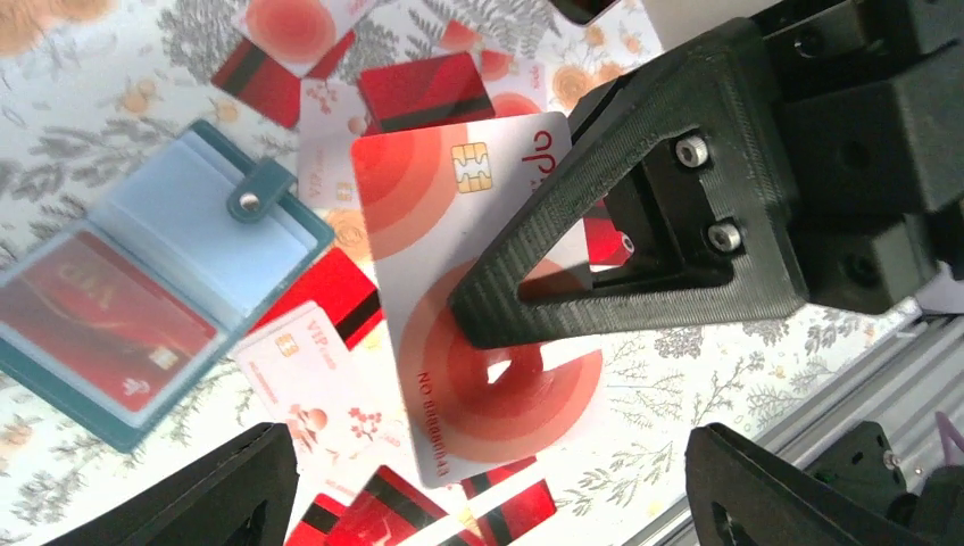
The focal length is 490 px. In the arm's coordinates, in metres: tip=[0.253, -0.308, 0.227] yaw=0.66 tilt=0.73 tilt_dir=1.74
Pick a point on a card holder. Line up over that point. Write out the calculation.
Card holder: at (132, 300)
Going straight down, the gripper lands at: (450, 433)
Offset right in the picture ≈ -0.117 m
Offset up in the picture ≈ 0.052 m
Picture right, in the arm's axes = (cos(yaw), sin(yaw)) = (cos(0.66), sin(0.66)) = (0.790, 0.613)
Picture up, in the arm's axes = (-sin(yaw), cos(yaw)) = (-0.613, 0.790)
Move = offset right · picture right + offset up · picture up = -0.117 · (0.790, 0.613) + 0.052 · (-0.613, 0.790) = (-0.124, -0.031) m
Goal = tip + move = (0.253, -0.308) + (-0.124, -0.031) = (0.129, -0.339) m
Distance to move = √((-0.124)² + (-0.031)²) = 0.128 m
Already lined up (within 0.02 m)? 0.128 ≥ 0.02, so no
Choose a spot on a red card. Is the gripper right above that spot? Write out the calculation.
Red card: at (423, 93)
Going straight down, the gripper lands at: (450, 433)
Offset right in the picture ≈ 0.038 m (as if seen from straight overhead; perspective puts the point's pixel left of the landing spot)
Offset up in the picture ≈ 0.204 m
Picture right, in the arm's axes = (cos(yaw), sin(yaw)) = (cos(0.66), sin(0.66)) = (0.790, 0.613)
Picture up, in the arm's axes = (-sin(yaw), cos(yaw)) = (-0.613, 0.790)
Move = offset right · picture right + offset up · picture up = 0.038 · (0.790, 0.613) + 0.204 · (-0.613, 0.790) = (-0.095, 0.184) m
Goal = tip + move = (0.253, -0.308) + (-0.095, 0.184) = (0.158, -0.124) m
Distance to move = √((-0.095)² + 0.184²) = 0.207 m
Lined up (within 0.02 m)? 0.207 ≥ 0.02, so no
